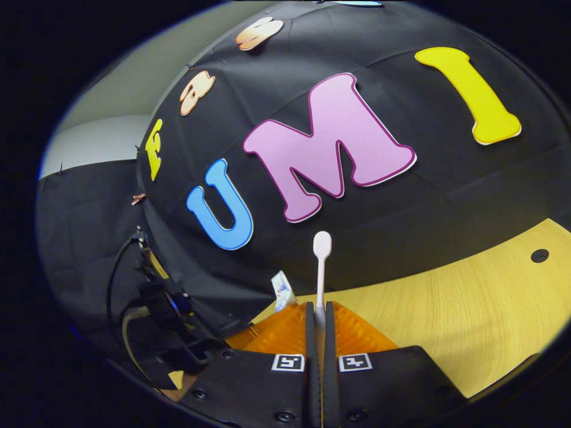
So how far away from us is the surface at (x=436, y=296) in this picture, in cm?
27.9
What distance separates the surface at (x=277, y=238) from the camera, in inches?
21.9
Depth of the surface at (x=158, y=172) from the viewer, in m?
0.769
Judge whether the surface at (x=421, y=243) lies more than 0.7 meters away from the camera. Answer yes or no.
no
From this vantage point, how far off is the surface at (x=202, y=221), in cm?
68.9
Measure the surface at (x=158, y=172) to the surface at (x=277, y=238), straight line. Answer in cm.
71.5
